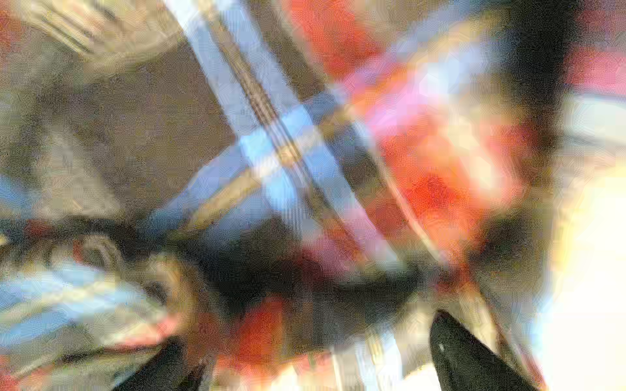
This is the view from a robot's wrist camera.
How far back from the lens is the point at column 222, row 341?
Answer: About 10.5 centimeters
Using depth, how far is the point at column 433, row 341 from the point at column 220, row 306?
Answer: About 10.8 centimeters
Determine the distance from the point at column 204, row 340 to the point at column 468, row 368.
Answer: About 9.3 centimeters
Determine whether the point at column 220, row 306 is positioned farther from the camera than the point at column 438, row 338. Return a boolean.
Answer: True
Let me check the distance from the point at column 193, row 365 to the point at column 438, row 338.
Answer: About 9.6 centimeters
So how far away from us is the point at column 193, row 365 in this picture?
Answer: About 8.1 centimeters
